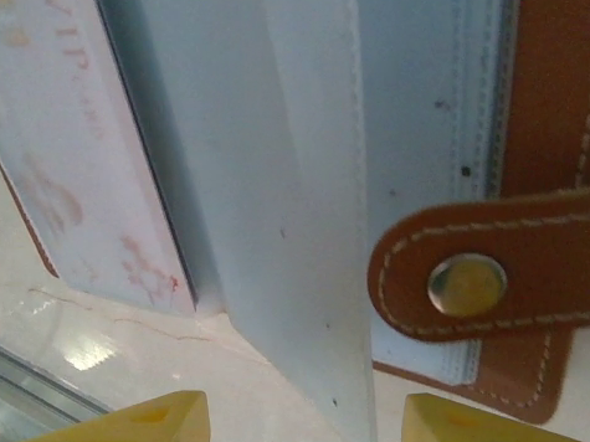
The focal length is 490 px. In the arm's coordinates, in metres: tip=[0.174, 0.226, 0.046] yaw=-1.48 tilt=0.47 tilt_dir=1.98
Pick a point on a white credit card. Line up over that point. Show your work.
White credit card: pixel (16, 22)
Where the gripper would land: (352, 331)
Error right in the picture ≈ -0.077 m
Error up in the picture ≈ 0.061 m
Picture right, in the arm's axes = (cos(yaw), sin(yaw)) = (cos(-1.48), sin(-1.48)) = (0.091, -0.996)
Picture up, in the arm's axes = (-sin(yaw), cos(yaw)) = (0.996, 0.091)
Move = error right * picture right + error up * picture up = -0.077 * (0.091, -0.996) + 0.061 * (0.996, 0.091) = (0.054, 0.082) m
Target = tip + move = (0.174, 0.226) + (0.054, 0.082) = (0.228, 0.308) m
Distance to move = sqrt(0.054^2 + 0.082^2) = 0.098 m
Lined up before moving (within 0.02 m)? 0.098 >= 0.02, so no
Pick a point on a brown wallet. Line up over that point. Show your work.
Brown wallet: pixel (565, 236)
Where the gripper would land: (352, 331)
Error right in the picture ≈ 0.032 m
Error up in the picture ≈ 0.046 m
Picture right, in the arm's axes = (cos(yaw), sin(yaw)) = (cos(-1.48), sin(-1.48)) = (0.091, -0.996)
Picture up, in the arm's axes = (-sin(yaw), cos(yaw)) = (0.996, 0.091)
Move = error right * picture right + error up * picture up = 0.032 * (0.091, -0.996) + 0.046 * (0.996, 0.091) = (0.049, -0.028) m
Target = tip + move = (0.174, 0.226) + (0.049, -0.028) = (0.223, 0.198) m
Distance to move = sqrt(0.049^2 + (-0.028)^2) = 0.056 m
Lined up before moving (within 0.02 m)? 0.056 >= 0.02, so no
